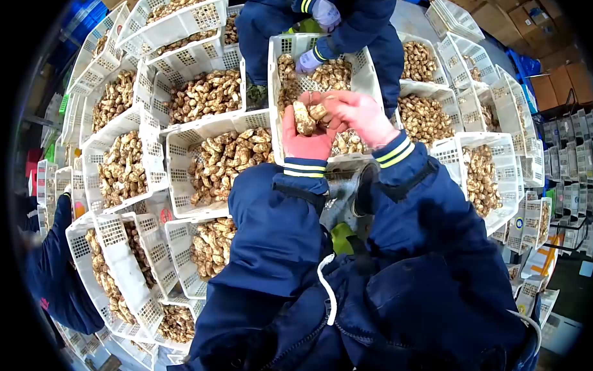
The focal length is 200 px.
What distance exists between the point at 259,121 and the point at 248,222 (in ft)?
1.909

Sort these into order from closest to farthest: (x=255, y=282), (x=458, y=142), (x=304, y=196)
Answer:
(x=255, y=282)
(x=304, y=196)
(x=458, y=142)

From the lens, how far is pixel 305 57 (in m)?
0.611

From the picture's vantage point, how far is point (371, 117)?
277 millimetres

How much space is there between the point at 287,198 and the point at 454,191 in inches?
10.89

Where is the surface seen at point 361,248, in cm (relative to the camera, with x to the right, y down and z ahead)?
(14.1, 13.8, 40.3)

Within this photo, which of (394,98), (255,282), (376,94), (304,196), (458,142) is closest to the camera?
(255,282)

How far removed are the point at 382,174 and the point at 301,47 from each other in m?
0.589

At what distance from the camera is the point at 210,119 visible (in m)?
0.693

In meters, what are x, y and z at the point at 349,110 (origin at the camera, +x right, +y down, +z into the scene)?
(0.082, -0.118, 0.290)

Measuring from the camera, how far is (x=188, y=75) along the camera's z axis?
0.770 metres

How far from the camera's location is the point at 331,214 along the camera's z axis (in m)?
0.875

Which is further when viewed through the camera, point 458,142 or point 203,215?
point 203,215

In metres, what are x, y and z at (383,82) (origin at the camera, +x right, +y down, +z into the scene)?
(0.318, -0.389, 0.618)

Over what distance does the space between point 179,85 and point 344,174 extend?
0.945 m

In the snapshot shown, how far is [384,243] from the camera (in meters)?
0.439

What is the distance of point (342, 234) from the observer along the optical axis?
2.646 ft

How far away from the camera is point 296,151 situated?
33.5 centimetres

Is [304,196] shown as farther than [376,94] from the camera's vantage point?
No

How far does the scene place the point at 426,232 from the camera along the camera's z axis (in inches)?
10.73

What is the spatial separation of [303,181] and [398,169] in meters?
0.152

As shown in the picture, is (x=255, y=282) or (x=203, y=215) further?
(x=203, y=215)

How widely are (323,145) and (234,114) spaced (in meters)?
0.487
